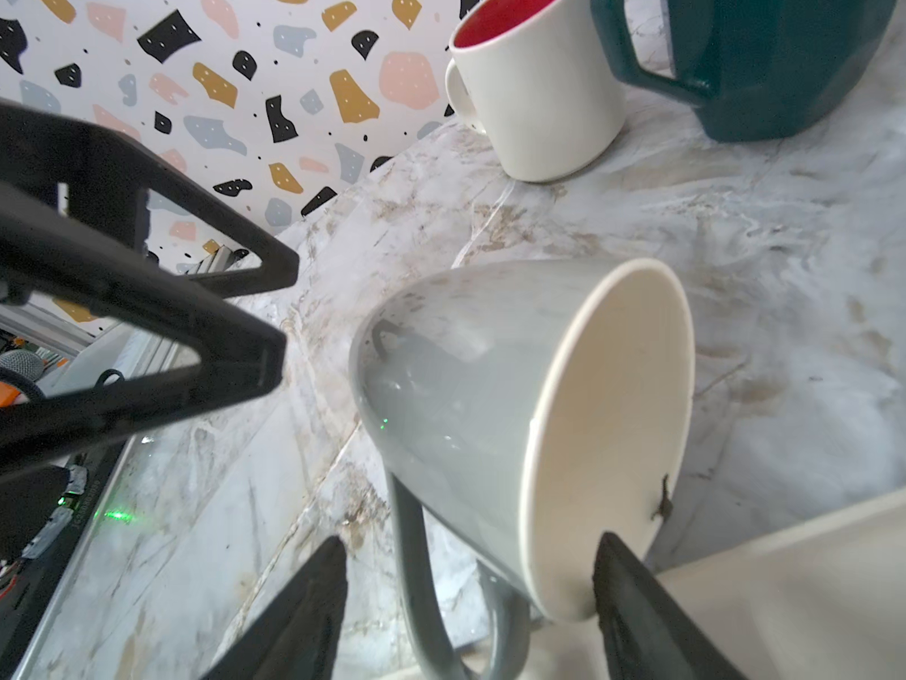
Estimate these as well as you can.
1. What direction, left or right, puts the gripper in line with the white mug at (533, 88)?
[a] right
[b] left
a
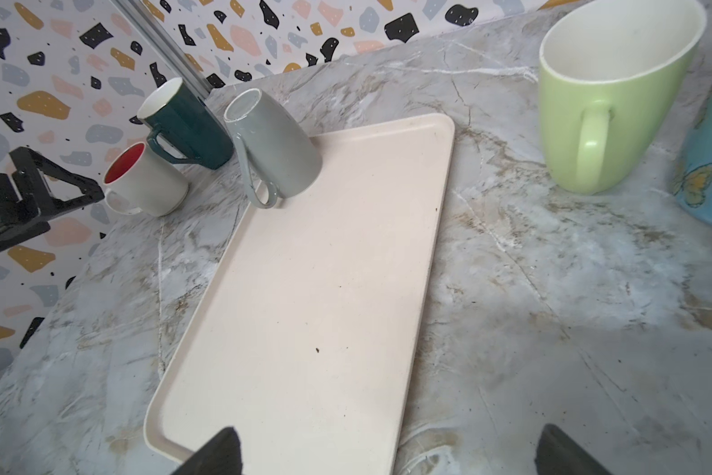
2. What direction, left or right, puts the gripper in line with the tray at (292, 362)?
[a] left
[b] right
a
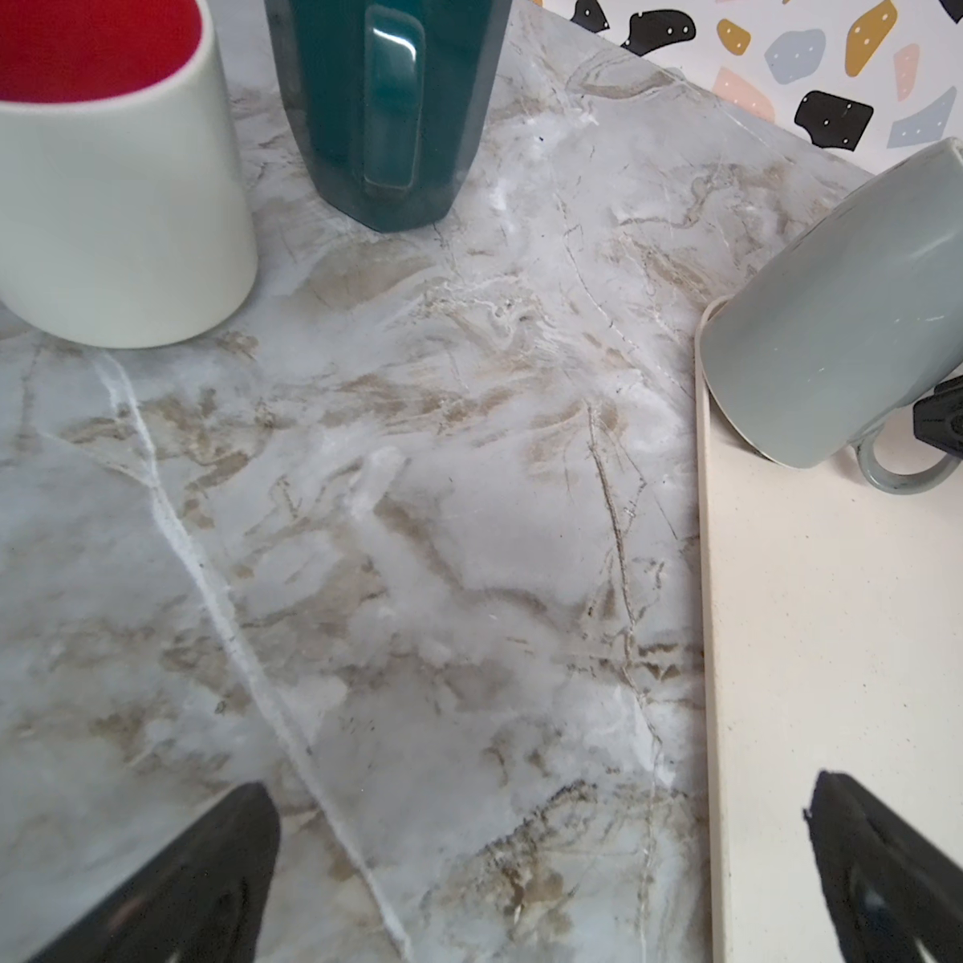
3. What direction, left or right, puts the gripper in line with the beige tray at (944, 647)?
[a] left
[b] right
b
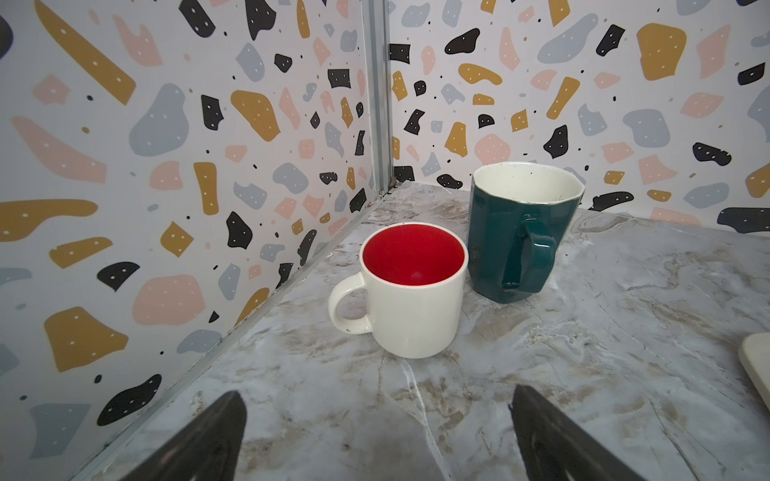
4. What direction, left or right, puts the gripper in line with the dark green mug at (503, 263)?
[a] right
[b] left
a
